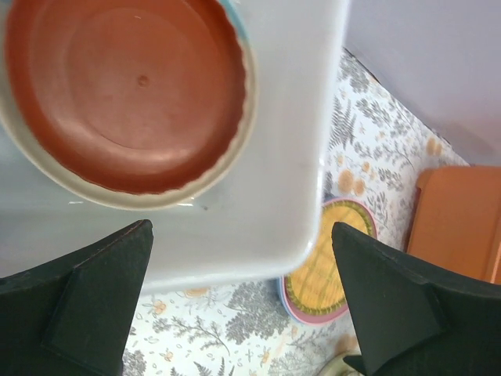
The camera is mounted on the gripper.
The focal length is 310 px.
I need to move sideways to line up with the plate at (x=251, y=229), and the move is 8 mm right.
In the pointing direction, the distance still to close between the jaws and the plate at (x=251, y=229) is 82 mm.
